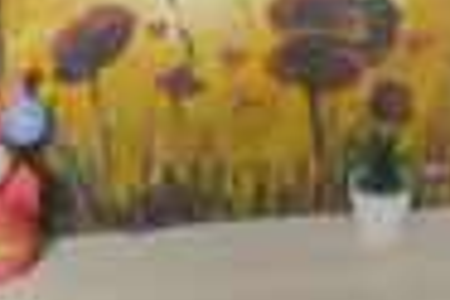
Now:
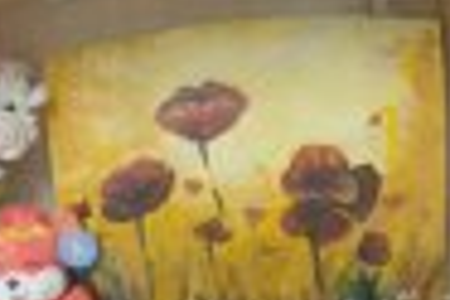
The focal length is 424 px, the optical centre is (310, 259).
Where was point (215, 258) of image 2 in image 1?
[183, 116]
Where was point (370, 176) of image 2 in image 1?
[384, 9]
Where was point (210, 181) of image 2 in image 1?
[177, 21]
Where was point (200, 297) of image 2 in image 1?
[167, 168]
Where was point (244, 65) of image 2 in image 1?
out of view
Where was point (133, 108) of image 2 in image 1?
out of view
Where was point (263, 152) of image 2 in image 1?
out of view
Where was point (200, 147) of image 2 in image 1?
out of view
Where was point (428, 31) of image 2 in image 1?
out of view
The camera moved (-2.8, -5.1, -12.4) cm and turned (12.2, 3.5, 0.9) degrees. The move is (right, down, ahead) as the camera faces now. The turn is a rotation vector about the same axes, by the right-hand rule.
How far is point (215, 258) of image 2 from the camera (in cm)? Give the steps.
Match in image 1: (183, 116)
Lens distortion: too large to triangulate
Estimated depth ≈ 51.5 cm
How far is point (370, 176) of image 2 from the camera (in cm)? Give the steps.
Match in image 1: (384, 9)
Lens distortion: too large to triangulate
Estimated depth ≈ 50.1 cm
